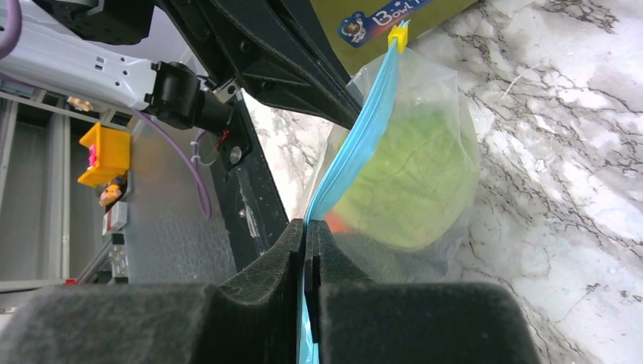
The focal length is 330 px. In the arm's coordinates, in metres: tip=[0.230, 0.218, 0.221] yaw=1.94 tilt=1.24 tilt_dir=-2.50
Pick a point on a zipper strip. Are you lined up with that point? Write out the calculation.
Zipper strip: at (356, 129)
Spot straight below the gripper: (352, 231)
Error right in the picture ≈ 0.029 m
Error up in the picture ≈ 0.038 m
Picture right, in the arm's axes = (cos(yaw), sin(yaw)) = (cos(1.94), sin(1.94)) = (-0.361, 0.933)
Picture up, in the arm's axes = (-sin(yaw), cos(yaw)) = (-0.933, -0.361)
Move = error right × picture right + error up × picture up = 0.029 × (-0.361, 0.933) + 0.038 × (-0.933, -0.361) = (-0.046, 0.013) m
Target = tip + move = (0.230, 0.218) + (-0.046, 0.013) = (0.184, 0.231) m
Distance to move = √((-0.046)² + 0.013²) = 0.048 m
Lined up (within 0.02 m)? 0.048 ≥ 0.02, so no
